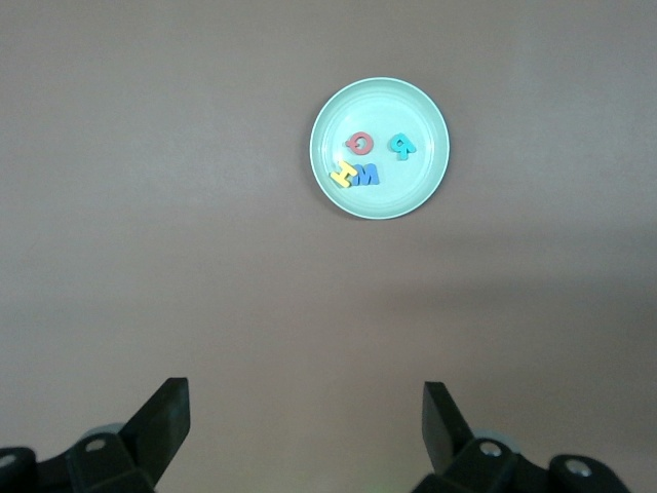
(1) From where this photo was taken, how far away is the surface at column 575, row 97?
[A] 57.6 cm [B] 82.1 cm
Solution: A
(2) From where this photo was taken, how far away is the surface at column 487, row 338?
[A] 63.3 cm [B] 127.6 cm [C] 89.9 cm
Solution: A
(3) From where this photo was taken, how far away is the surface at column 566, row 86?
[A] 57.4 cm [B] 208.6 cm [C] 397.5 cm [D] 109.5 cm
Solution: A
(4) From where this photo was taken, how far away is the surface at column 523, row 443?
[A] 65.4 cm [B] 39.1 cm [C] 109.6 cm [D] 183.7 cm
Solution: A
